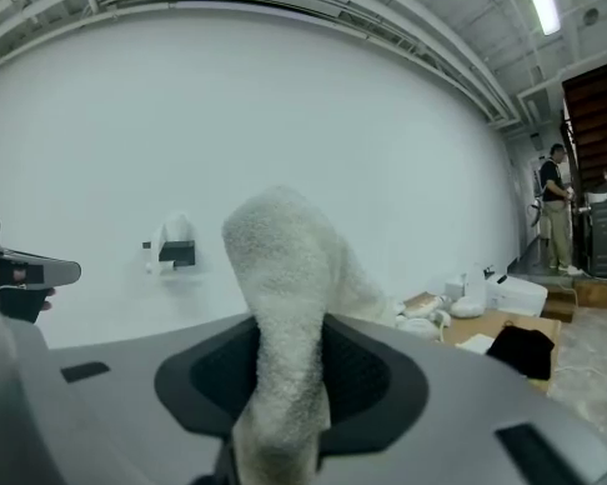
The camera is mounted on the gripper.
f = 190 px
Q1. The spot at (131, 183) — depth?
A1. around 547 mm

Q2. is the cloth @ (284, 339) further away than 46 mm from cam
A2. yes

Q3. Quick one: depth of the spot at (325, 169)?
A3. around 853 mm

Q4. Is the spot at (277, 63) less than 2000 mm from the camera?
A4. yes

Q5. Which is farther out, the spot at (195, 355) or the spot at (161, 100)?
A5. the spot at (161, 100)

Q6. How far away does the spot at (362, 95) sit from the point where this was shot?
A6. around 944 mm

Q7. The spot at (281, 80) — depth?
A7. around 755 mm

